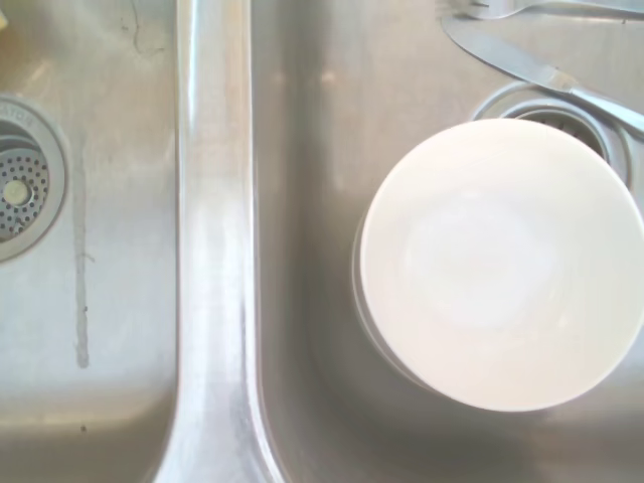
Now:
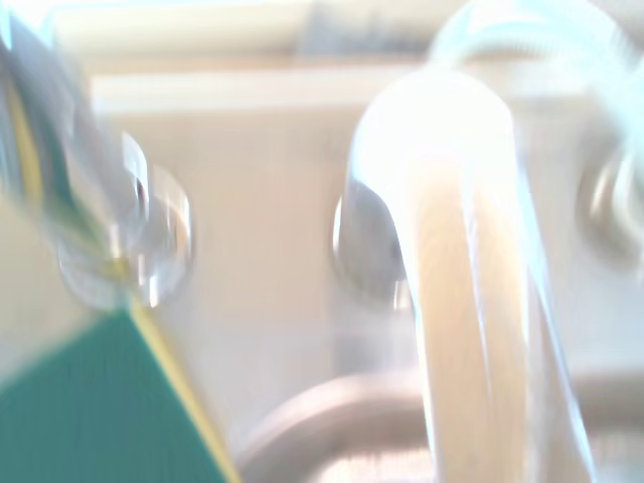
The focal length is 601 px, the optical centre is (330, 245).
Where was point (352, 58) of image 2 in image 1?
out of view
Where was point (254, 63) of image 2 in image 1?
out of view
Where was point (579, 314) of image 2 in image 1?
out of view
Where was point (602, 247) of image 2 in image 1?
out of view
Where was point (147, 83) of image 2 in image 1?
out of view
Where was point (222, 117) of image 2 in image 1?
out of view
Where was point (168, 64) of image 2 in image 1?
out of view
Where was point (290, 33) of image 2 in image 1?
out of view
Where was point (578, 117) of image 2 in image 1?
out of view
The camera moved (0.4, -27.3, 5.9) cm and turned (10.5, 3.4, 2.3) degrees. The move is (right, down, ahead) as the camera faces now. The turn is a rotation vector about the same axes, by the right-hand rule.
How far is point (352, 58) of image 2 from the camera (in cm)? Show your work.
Match in image 1: out of view, so can't triangulate
Estimated depth ≈ 28.2 cm
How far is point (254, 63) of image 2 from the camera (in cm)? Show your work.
Match in image 1: out of view, so can't triangulate
Estimated depth ≈ 27.7 cm
